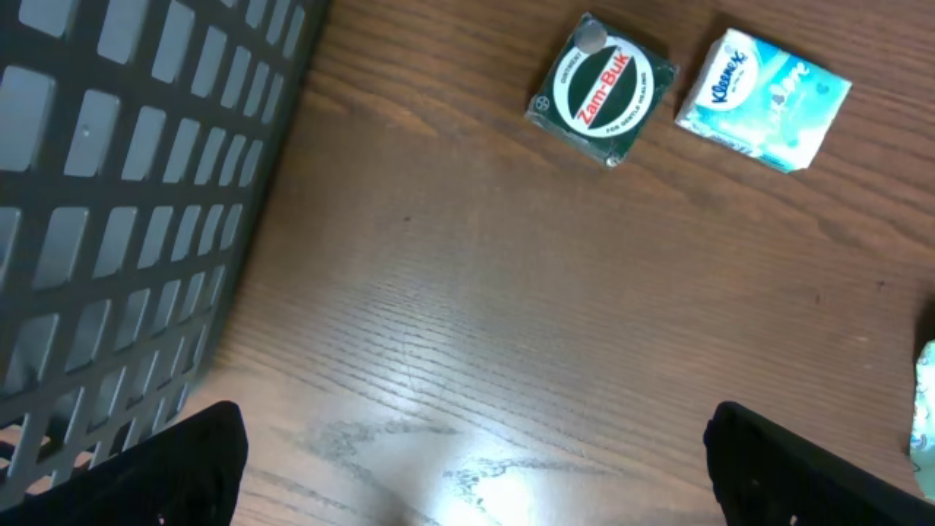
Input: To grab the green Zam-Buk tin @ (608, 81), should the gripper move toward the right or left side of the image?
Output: right
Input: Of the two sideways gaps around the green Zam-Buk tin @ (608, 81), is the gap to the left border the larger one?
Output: yes
